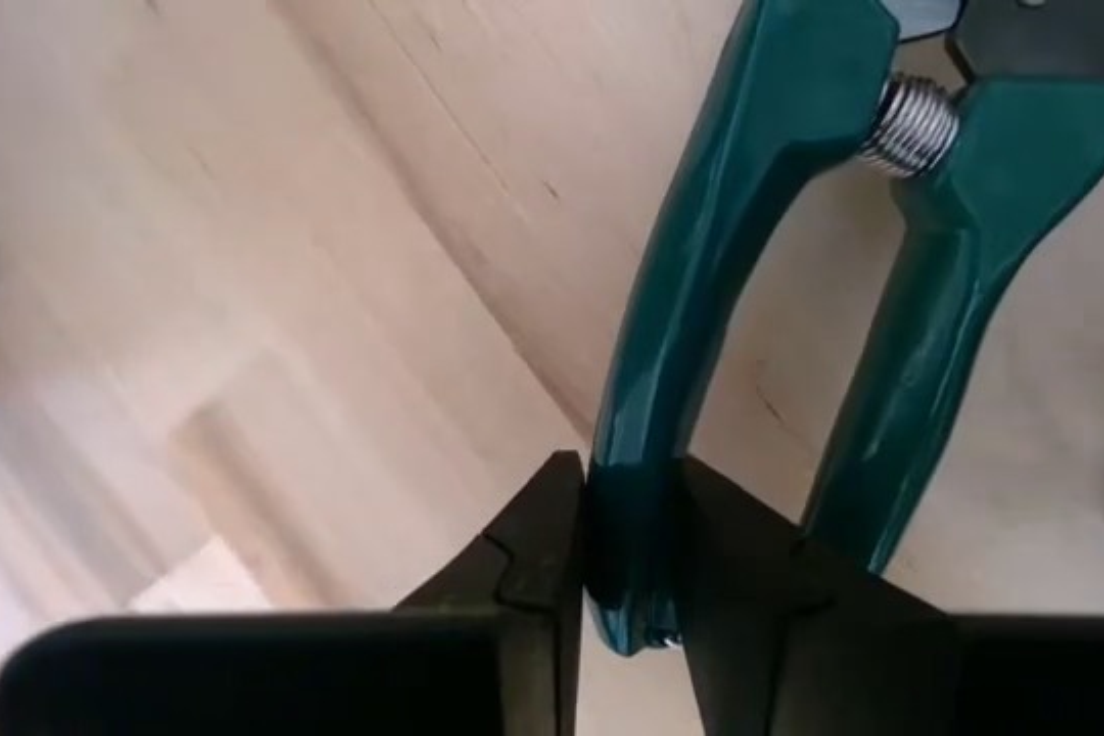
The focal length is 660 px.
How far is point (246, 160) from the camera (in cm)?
13.6
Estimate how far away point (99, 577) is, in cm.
17.5
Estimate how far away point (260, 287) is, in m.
0.142
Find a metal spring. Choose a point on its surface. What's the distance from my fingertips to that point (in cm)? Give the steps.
Where the fingertips would meet: at (627, 490), depth ~ 11.0 cm
Metal spring: at (916, 125), depth ~ 8.2 cm
Ahead = object depth - fingertip depth = 8.2 - 11.0 = -2.8 cm
Right of the fingertips ~ 3.4 cm
Down from the fingertips ~ -5.0 cm
Distance = sqrt(ahead**2 + right**2 + down**2) = sqrt((-2.8)**2 + 3.4**2 + (-5.0)**2) = 6.7 cm
